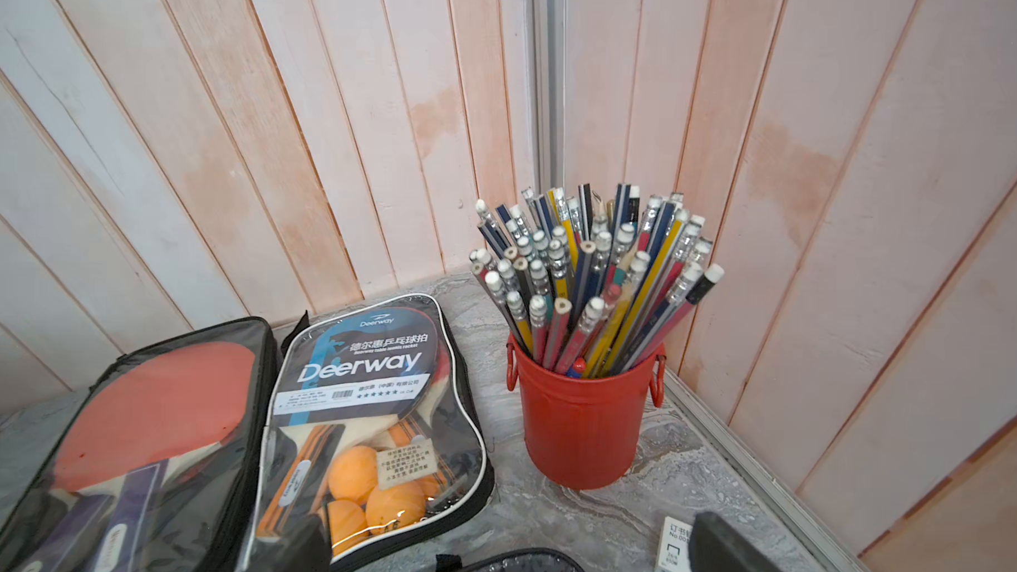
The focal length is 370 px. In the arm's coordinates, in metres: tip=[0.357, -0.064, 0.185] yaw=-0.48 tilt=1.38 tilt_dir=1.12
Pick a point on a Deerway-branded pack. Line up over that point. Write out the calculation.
Deerway-branded pack: at (373, 458)
Spot straight below the gripper: below the image
Gap right in the image ≈ -0.131 m
Gap up in the image ≈ 0.124 m
Image right, in the arm's axes = (cos(yaw), sin(yaw)) = (cos(-0.48), sin(-0.48)) = (0.887, -0.462)
Image up, in the arm's axes = (-sin(yaw), cos(yaw)) = (0.462, 0.887)
Move = gap right × image right + gap up × image up = -0.131 × (0.887, -0.462) + 0.124 × (0.462, 0.887) = (-0.059, 0.171) m
Target = tip + move = (0.357, -0.064) + (-0.059, 0.171) = (0.298, 0.107) m
Length of the move = √((-0.059)² + 0.171²) = 0.181 m
Lined up before moving (within 0.02 m)? 0.181 ≥ 0.02, so no
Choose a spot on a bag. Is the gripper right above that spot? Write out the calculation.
Bag: at (120, 537)
Spot straight below the gripper: below the image
Gap right in the image ≈ -0.301 m
Gap up in the image ≈ 0.076 m
Image right, in the arm's axes = (cos(yaw), sin(yaw)) = (cos(-0.48), sin(-0.48)) = (0.887, -0.462)
Image up, in the arm's axes = (-sin(yaw), cos(yaw)) = (0.462, 0.887)
Move = gap right × image right + gap up × image up = -0.301 × (0.887, -0.462) + 0.076 × (0.462, 0.887) = (-0.232, 0.206) m
Target = tip + move = (0.357, -0.064) + (-0.232, 0.206) = (0.125, 0.142) m
Length of the move = √((-0.232)² + 0.206²) = 0.310 m
Lined up (within 0.02 m)? 0.310 ≥ 0.02, so no
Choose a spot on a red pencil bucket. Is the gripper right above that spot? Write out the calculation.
Red pencil bucket: at (580, 414)
Spot straight below the gripper: below the image
Gap right in the image ≈ 0.027 m
Gap up in the image ≈ 0.106 m
Image right, in the arm's axes = (cos(yaw), sin(yaw)) = (cos(-0.48), sin(-0.48)) = (0.887, -0.462)
Image up, in the arm's axes = (-sin(yaw), cos(yaw)) = (0.462, 0.887)
Move = gap right × image right + gap up × image up = 0.027 × (0.887, -0.462) + 0.106 × (0.462, 0.887) = (0.073, 0.082) m
Target = tip + move = (0.357, -0.064) + (0.073, 0.082) = (0.430, 0.018) m
Length of the move = √(0.073² + 0.082²) = 0.110 m
Lined up (within 0.02 m)? 0.110 ≥ 0.02, so no
